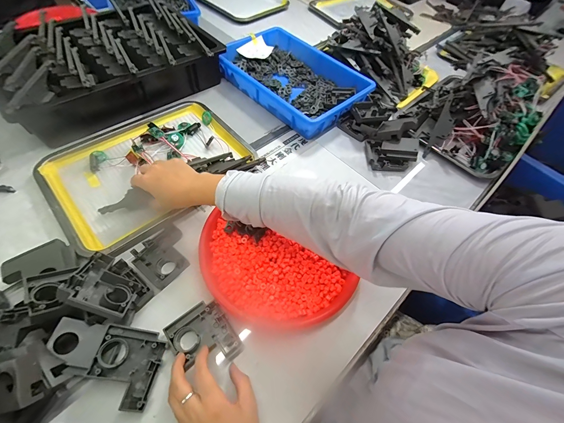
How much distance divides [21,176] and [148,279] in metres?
0.338

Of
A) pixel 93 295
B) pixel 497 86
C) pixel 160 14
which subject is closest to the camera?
pixel 93 295

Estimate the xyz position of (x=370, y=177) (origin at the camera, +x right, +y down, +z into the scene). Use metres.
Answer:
(0.189, -0.073, 0.550)

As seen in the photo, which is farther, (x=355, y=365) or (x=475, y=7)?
(x=475, y=7)

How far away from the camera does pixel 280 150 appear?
1.882 ft

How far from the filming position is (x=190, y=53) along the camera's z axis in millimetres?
600

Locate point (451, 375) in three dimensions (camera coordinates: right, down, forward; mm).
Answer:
(134, 130, 202)

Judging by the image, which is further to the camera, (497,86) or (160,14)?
(160,14)

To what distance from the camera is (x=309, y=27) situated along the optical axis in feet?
3.181

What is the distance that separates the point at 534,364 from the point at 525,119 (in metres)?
0.627

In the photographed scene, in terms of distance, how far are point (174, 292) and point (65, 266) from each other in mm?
150

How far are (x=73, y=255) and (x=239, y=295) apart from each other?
0.833ft

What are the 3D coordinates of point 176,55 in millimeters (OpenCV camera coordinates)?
(-244, -362, 594)

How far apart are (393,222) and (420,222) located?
2.5cm

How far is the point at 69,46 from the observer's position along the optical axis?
0.521 metres

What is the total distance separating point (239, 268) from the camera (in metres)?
0.390

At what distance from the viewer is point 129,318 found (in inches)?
13.87

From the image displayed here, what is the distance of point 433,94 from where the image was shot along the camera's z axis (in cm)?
66.6

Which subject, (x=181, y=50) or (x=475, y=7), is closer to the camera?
(x=181, y=50)

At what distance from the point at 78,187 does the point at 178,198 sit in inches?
9.42

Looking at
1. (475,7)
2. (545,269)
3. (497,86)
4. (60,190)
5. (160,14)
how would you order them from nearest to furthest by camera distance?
(545,269) → (60,190) → (497,86) → (160,14) → (475,7)

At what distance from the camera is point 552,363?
158 millimetres

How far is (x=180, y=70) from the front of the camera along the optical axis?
0.631m
